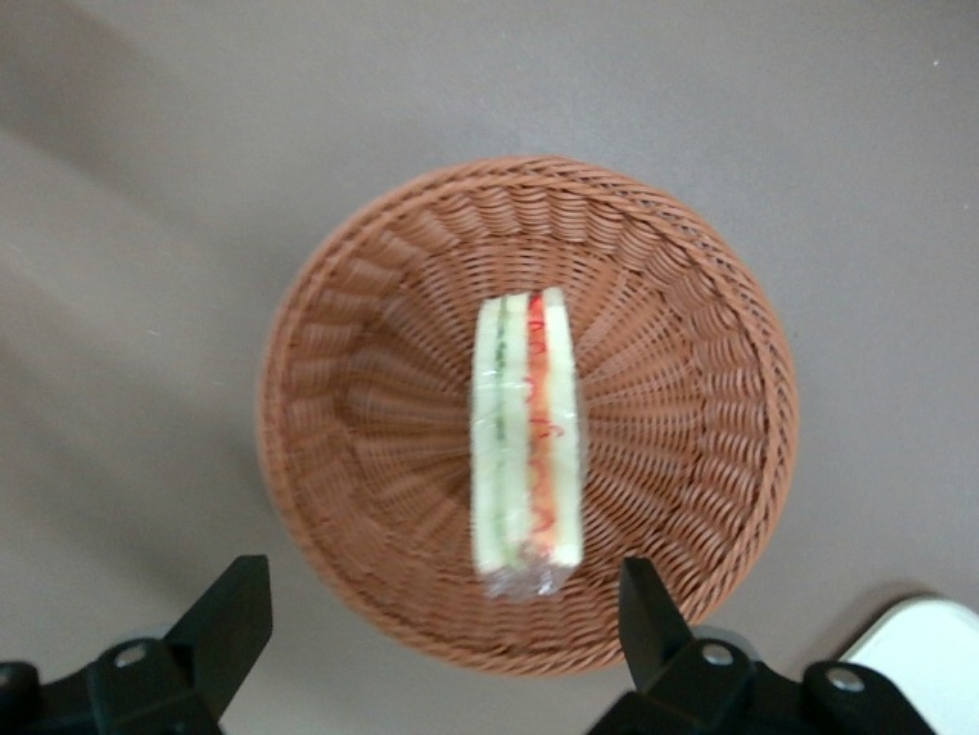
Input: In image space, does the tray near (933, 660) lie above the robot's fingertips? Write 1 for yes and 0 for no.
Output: 0
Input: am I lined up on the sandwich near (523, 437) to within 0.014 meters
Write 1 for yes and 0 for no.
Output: 0
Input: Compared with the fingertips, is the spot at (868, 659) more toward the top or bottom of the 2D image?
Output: Bottom
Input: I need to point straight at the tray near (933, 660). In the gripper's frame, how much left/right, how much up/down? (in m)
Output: Right by 0.298 meters, down by 0.167 meters
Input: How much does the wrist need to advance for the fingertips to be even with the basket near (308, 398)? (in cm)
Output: About 19.3 centimeters
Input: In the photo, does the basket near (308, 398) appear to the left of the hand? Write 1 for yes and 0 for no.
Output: 1
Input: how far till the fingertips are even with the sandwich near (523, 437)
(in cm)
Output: About 11.8 centimeters
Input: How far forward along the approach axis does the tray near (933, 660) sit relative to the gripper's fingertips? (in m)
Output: About 0.193 meters
